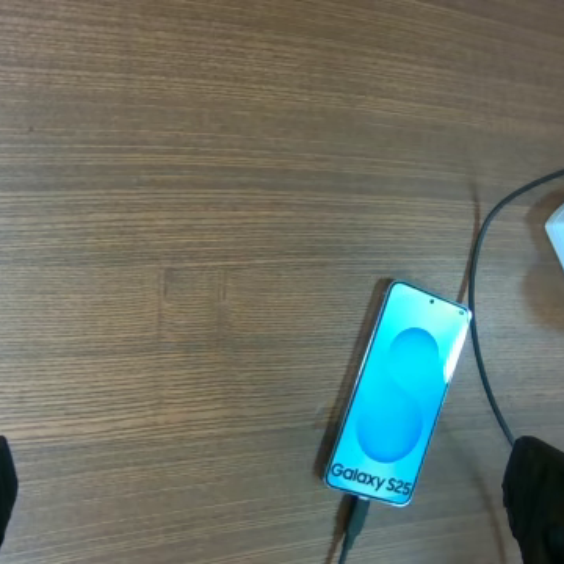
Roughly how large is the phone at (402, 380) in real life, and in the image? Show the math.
Actual size ≈ 14.5 cm
Opposite edges: (365, 496), (431, 294)
Apparent size = √((431 − 365)² + (496 − 294)²) = 213 px
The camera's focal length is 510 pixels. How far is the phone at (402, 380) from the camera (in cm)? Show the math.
Depth = focal length × actual size ÷ apparent size = 510 × 14.5 ÷ 213 = 34.7 cm
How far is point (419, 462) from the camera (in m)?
0.354
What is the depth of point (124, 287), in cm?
29.8
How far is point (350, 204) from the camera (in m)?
0.341
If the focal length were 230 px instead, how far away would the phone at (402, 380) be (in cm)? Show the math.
Depth = focal length × actual size ÷ apparent size = 230 × 14.5 ÷ 213 = 15.7 cm
